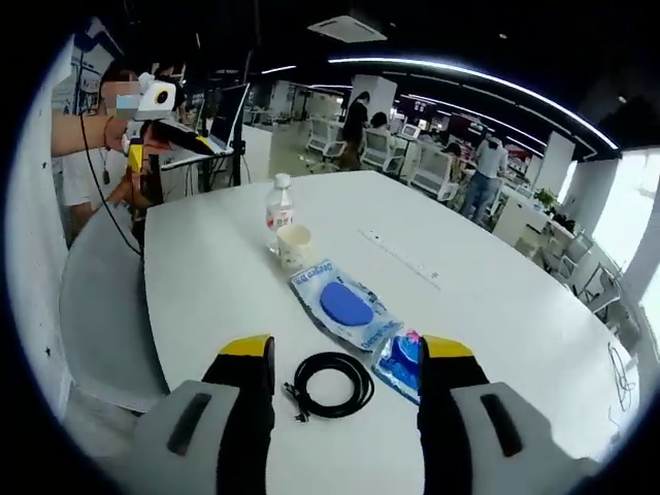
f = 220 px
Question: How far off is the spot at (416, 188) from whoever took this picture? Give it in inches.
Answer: I'd say 102.7 in.

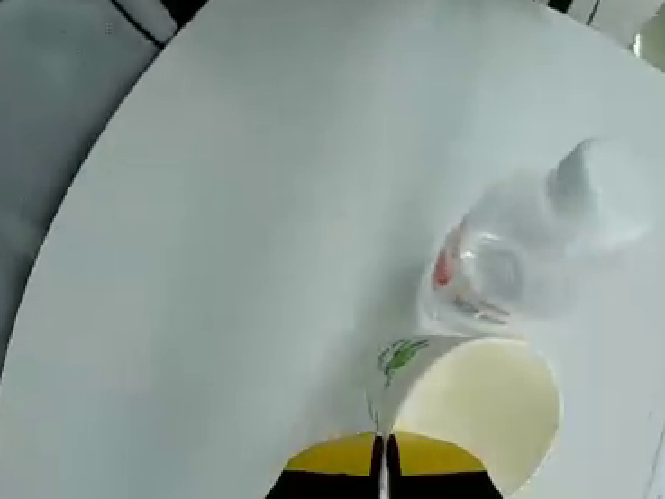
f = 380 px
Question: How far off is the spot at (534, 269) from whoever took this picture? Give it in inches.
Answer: I'd say 4.6 in.

